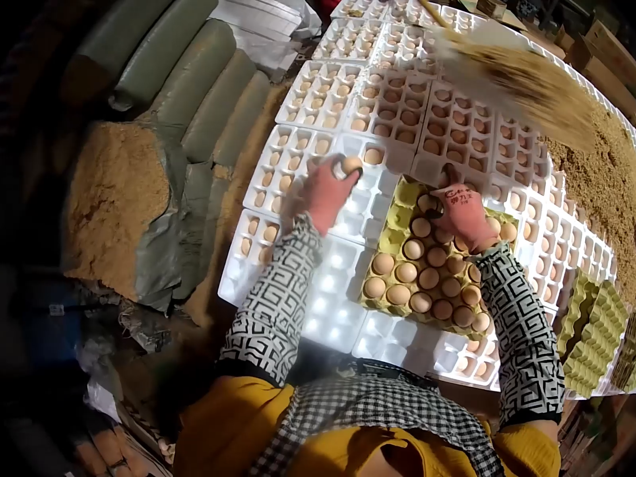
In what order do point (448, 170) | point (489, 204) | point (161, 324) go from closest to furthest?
point (448, 170) → point (489, 204) → point (161, 324)

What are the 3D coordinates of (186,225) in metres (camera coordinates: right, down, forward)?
(-0.600, -0.064, 0.996)

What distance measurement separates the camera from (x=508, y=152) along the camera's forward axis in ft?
1.51

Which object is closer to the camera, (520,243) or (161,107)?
(520,243)

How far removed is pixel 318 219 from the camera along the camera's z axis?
0.40 metres

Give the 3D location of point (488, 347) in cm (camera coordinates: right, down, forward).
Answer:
(39.2, 25.1, 41.9)

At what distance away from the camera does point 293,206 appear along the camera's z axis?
0.56m

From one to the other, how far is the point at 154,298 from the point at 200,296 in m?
0.55

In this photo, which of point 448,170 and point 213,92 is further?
point 213,92

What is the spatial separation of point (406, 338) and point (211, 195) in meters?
1.19

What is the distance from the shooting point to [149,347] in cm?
118.9

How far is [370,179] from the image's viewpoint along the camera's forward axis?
52.8 centimetres

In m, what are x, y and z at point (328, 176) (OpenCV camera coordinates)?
(0.017, -0.106, 0.404)

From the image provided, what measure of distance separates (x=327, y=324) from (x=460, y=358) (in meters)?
0.33

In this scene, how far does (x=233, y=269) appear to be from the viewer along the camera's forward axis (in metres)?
0.61

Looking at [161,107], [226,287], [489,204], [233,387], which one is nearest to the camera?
[233,387]

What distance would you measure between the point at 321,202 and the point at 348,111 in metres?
0.30

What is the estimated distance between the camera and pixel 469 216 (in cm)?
33.7

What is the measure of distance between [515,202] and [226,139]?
136.4 centimetres

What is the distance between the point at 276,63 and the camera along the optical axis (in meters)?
1.25

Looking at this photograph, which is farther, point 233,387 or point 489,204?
point 489,204

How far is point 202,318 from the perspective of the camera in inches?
54.05

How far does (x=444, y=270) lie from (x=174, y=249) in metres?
0.96
